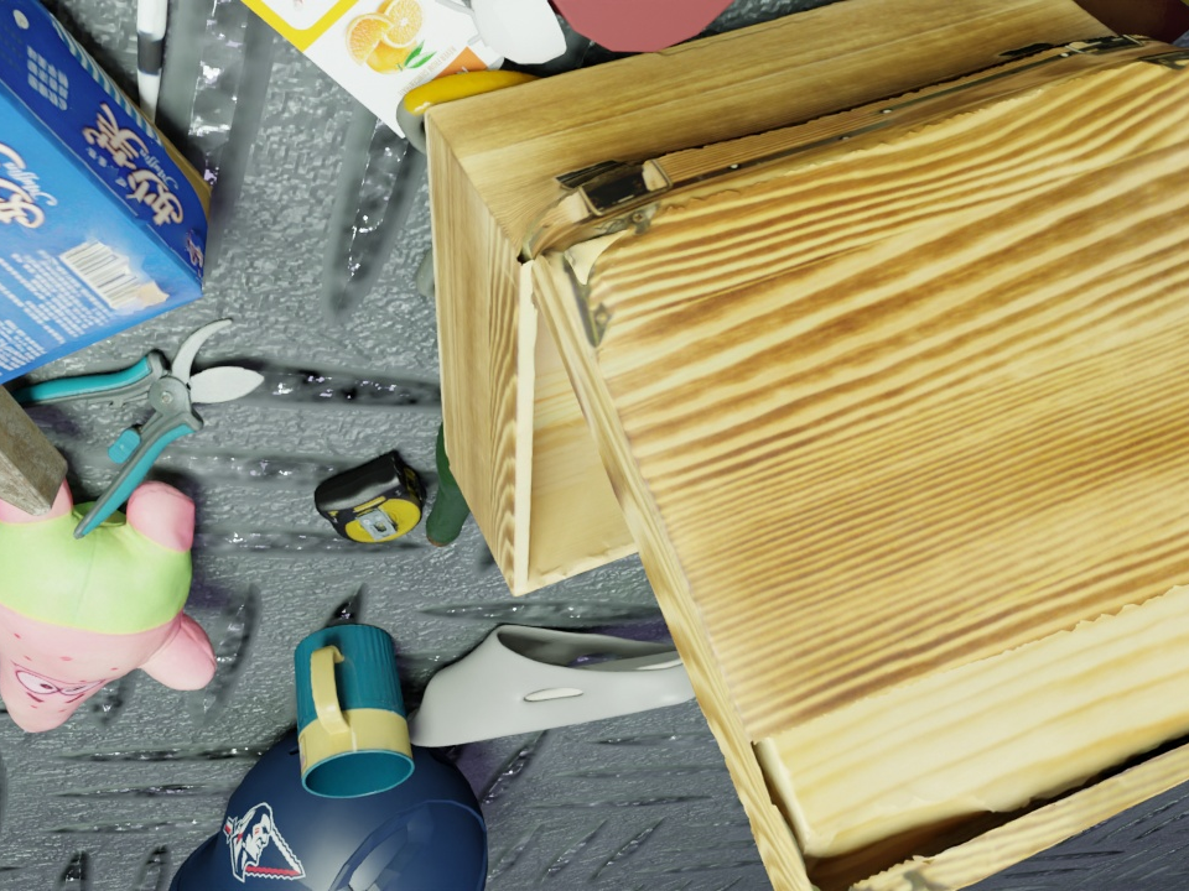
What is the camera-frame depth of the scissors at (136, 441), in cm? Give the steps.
Edge pixels: (24, 403), (228, 319)
Actual size across the view: about 11.7 cm
Apparent size = sqrt((228 - 24)^2 + (403 - 319)^2) = 221 px
Focal length: about 1140 px
Depth = focal length * actual size / apparent size = 1140 * 11.7 / 221 = 60.4 cm
